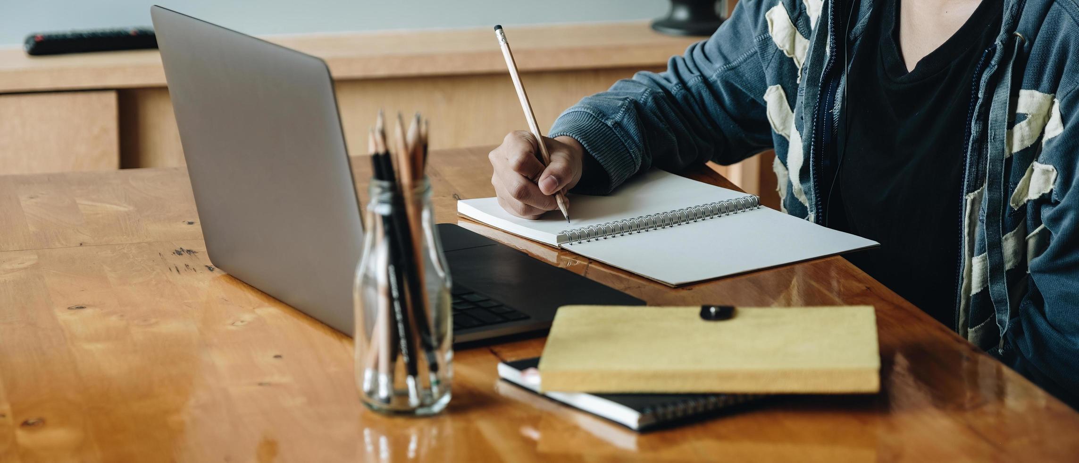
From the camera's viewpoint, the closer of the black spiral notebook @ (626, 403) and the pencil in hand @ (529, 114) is the black spiral notebook.
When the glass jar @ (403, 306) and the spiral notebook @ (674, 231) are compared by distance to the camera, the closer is the glass jar.
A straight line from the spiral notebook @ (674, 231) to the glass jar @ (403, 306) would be 1.3 ft long.
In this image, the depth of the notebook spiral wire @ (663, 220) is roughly 4.1 ft.
